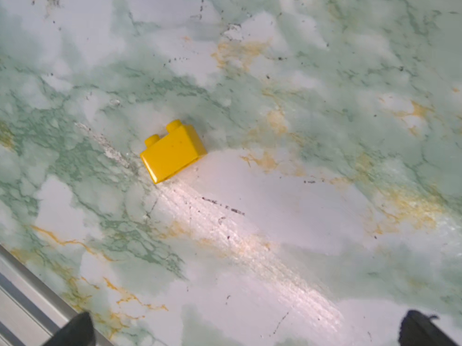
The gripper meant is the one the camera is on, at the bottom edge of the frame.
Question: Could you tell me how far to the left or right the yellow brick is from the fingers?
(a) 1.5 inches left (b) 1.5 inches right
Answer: a

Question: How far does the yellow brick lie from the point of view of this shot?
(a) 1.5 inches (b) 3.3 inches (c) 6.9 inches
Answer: c

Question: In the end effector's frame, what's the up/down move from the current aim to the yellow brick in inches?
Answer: 0.3 inches up

